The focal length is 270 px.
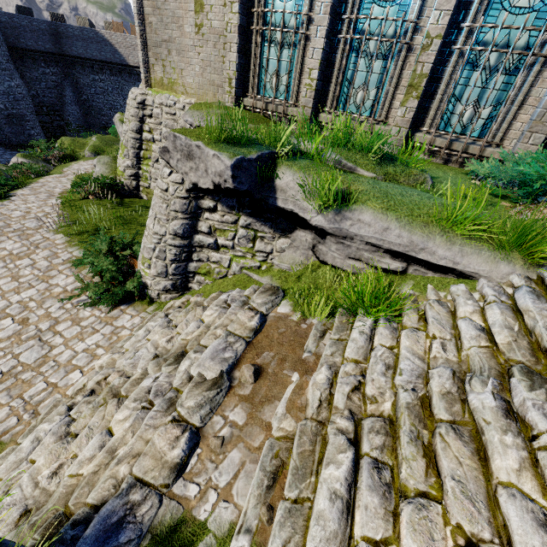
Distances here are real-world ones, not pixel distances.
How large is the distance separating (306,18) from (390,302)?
28.4 ft

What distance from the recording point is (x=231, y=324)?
4.88 m

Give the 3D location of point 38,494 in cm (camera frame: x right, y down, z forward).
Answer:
(-284, 268, 331)

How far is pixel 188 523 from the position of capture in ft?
8.85

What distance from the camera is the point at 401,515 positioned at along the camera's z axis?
226 cm

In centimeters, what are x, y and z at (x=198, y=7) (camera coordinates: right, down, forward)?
(-257, -916, 941)

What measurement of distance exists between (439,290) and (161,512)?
484 cm

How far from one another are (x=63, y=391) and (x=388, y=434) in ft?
18.7

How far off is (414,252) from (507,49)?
616 centimetres

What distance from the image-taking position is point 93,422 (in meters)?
4.02

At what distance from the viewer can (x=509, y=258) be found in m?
4.24

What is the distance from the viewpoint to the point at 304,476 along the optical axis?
9.29 feet

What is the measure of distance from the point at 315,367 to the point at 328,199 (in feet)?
9.45

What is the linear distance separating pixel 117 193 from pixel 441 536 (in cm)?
1538

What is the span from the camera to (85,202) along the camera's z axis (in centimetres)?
1177

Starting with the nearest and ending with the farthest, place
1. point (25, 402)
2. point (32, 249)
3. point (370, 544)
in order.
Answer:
point (370, 544) → point (25, 402) → point (32, 249)

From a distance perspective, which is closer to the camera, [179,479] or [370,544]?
[370,544]

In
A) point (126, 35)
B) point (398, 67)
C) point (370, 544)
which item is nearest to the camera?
point (370, 544)

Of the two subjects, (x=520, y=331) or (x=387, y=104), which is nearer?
(x=520, y=331)

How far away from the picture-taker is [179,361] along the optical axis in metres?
4.57

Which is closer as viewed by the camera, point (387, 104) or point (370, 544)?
point (370, 544)

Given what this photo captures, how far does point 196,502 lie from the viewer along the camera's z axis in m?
2.83

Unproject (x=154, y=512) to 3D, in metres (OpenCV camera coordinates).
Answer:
(-1.18, 2.37, 2.71)
